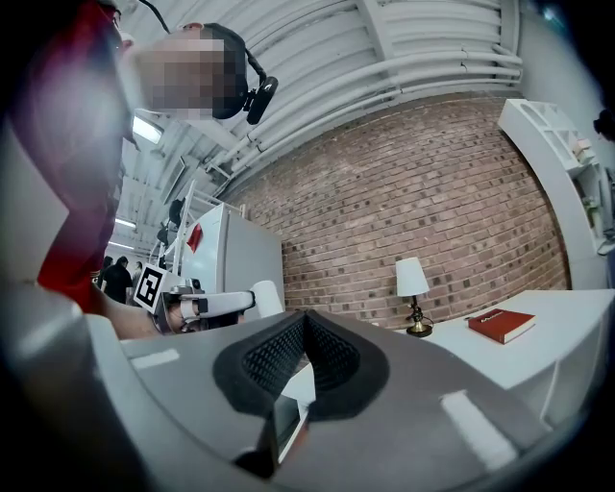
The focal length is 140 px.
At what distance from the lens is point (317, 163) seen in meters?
1.296

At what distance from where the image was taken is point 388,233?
856mm

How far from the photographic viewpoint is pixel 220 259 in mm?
646

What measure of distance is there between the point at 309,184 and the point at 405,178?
0.796 meters

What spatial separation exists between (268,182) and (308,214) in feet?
2.589

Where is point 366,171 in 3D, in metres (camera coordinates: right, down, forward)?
(0.467, -0.556, 1.026)

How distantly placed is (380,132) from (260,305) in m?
1.545

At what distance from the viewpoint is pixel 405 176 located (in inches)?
33.90

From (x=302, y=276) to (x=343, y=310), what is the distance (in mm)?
399

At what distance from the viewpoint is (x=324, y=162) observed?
49.46 inches

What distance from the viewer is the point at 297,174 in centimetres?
139.5

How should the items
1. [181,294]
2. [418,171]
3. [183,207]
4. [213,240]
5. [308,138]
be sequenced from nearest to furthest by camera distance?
[181,294]
[213,240]
[418,171]
[183,207]
[308,138]

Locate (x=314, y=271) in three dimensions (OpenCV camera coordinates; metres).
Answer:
(0.056, 0.218, 1.056)

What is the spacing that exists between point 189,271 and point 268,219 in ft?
2.881

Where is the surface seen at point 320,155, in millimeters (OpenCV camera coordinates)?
(132, -864, 1309)

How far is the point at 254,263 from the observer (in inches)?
33.70

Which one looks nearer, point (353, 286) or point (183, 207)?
point (353, 286)

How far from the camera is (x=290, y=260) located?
1189 mm

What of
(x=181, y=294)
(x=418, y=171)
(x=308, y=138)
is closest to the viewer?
(x=181, y=294)

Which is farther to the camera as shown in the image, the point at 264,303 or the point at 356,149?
the point at 356,149

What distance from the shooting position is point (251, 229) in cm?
89.9

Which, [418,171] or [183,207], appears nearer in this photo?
[418,171]

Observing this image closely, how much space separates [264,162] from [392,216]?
1.666 m
